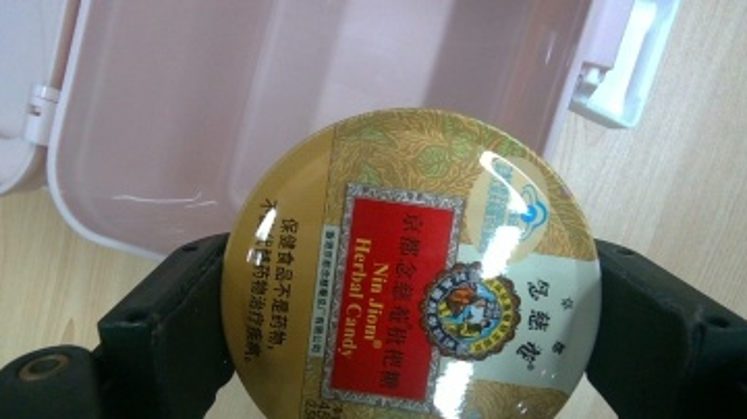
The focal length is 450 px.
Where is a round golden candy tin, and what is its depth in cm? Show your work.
Position in the image: (411, 283)
Endpoints: (223, 295), (598, 295)
Apparent span = 598 - 223 = 375 px
Physical span ≈ 6.9 cm
Depth = focal length · physical span / apparent span = 450 · 6.9 / 375 = 8.3 cm
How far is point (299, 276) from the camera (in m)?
0.082
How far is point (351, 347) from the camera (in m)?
0.083
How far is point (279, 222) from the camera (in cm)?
8.1
